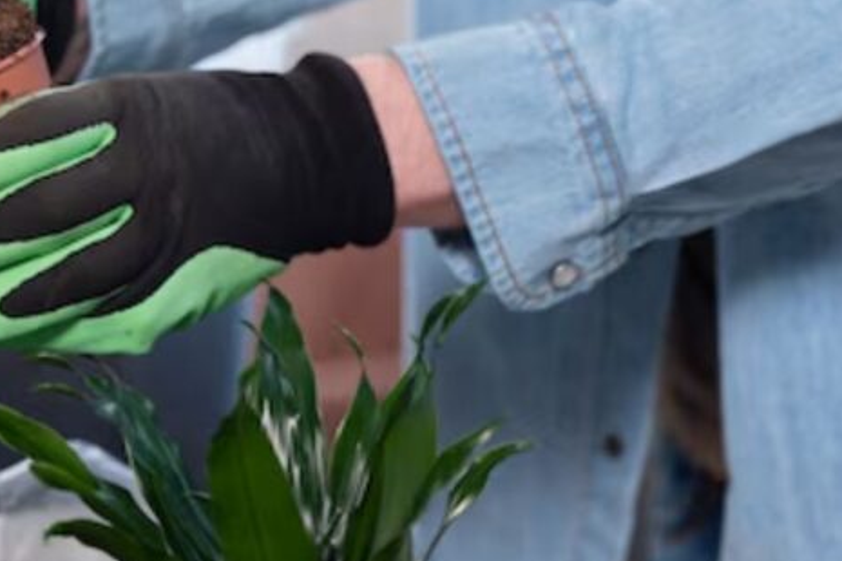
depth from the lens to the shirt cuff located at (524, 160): 4.1 feet
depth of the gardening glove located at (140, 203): 3.9 feet
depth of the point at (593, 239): 4.2 feet
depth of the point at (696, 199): 4.2 feet
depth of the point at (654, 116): 4.1 feet
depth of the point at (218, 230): 3.9 feet
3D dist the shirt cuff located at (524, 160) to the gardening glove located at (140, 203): 0.6 feet
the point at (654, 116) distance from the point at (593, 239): 0.2 feet
